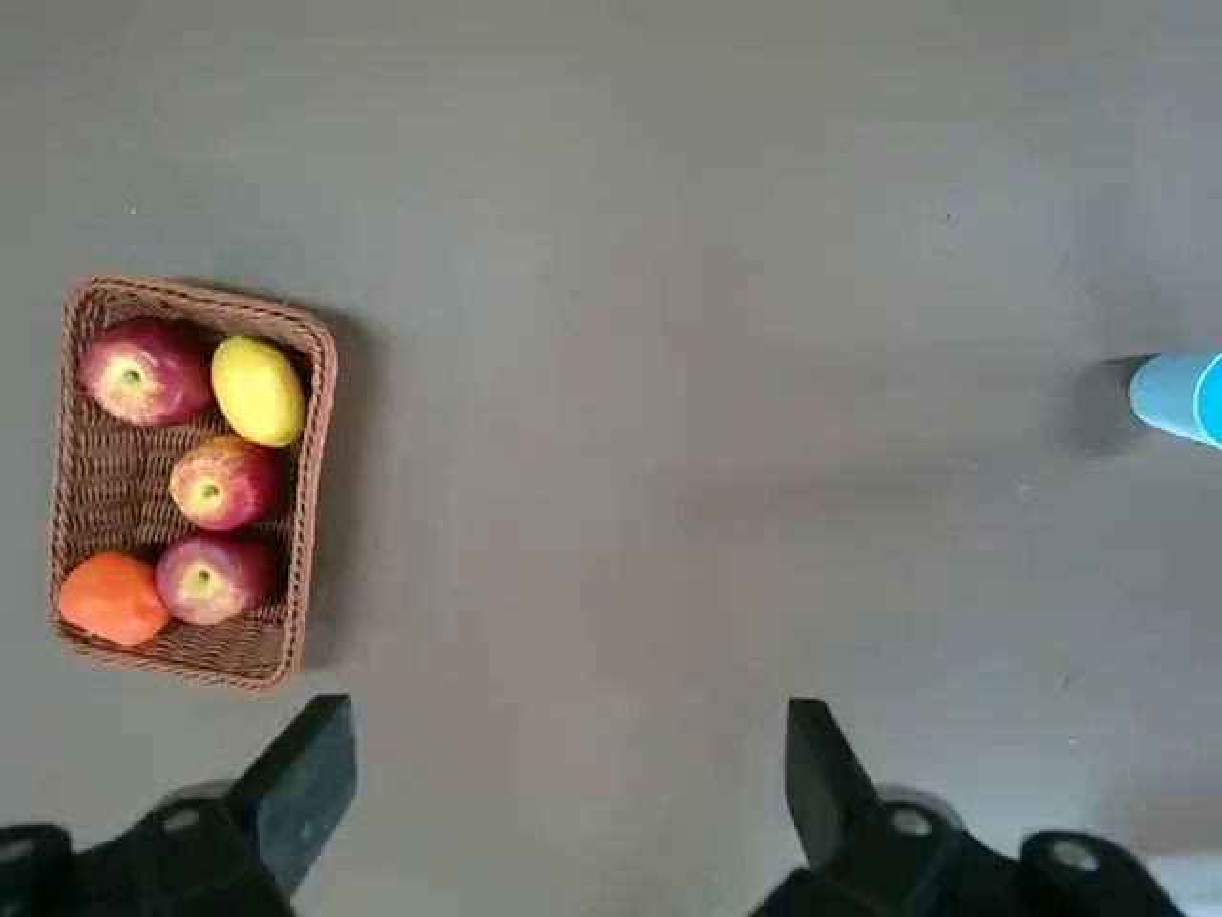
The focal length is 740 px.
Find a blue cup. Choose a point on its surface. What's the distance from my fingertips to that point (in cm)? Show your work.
Where the fingertips would meet: pixel (575, 709), depth: about 15.6 cm
Blue cup: pixel (1177, 386), depth: about 51.6 cm
Forward = object depth - fingertip depth = 51.6 - 15.6 = 36.0 cm
Right of the fingertips: about 40.4 cm
Down from the fingertips: about -10.9 cm
Straight-line distance = sqrt(forward^2 + right^2 + down^2) = sqrt(36.0^2 + 40.4^2 + (-10.9)^2) = 55.2 cm
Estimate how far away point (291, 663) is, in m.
0.57
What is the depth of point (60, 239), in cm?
57.0
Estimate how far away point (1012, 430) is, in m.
0.59
